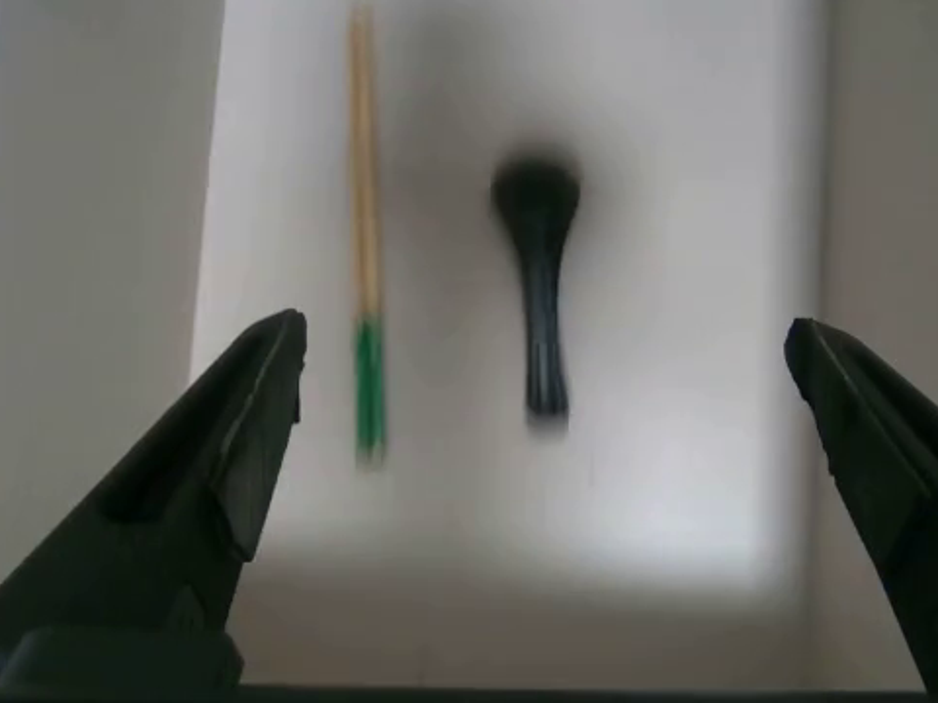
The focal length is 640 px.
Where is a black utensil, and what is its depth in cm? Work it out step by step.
Location: (534, 184)
Opposite edges: (536, 159), (536, 416)
Size in the image = 416 - 159 = 257 px
Physical size ≈ 11.9 cm
Depth = focal length × physical size / size in the image = 640 × 11.9 / 257 = 29.6 cm
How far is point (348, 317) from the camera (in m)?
0.300
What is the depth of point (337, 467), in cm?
29.9
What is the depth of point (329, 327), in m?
0.300
